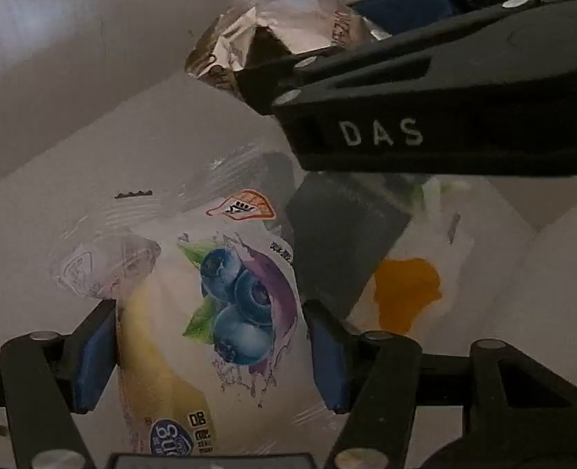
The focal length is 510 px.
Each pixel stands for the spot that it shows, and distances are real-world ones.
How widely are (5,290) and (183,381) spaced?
0.123m

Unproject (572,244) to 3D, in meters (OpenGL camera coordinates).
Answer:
(0.129, -0.007, -0.208)

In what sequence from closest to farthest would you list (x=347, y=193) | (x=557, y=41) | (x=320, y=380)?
1. (x=557, y=41)
2. (x=320, y=380)
3. (x=347, y=193)

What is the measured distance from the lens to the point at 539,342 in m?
0.169

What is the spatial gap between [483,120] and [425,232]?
0.117m

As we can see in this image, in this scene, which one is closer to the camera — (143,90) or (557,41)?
(557,41)

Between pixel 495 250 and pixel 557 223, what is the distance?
0.038m

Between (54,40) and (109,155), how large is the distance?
6.7 centimetres

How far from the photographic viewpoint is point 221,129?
253 mm

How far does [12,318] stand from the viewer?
0.191 metres

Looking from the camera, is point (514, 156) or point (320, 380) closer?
point (514, 156)

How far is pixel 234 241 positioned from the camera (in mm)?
134

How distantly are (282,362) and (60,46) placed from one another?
0.497 feet

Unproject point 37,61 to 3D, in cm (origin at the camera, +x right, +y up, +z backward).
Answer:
(-9.9, 6.9, -17.9)

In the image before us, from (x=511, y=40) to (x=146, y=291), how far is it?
9.9 cm

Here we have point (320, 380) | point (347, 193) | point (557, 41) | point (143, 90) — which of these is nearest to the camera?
point (557, 41)

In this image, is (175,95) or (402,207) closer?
(402,207)

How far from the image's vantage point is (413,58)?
3.88 inches

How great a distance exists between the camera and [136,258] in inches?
5.08

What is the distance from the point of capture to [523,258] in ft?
0.848

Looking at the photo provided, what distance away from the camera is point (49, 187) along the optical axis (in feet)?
0.717

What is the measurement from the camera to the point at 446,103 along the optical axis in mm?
87

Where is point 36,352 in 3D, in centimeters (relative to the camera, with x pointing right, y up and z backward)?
(-4.8, -2.4, -9.1)
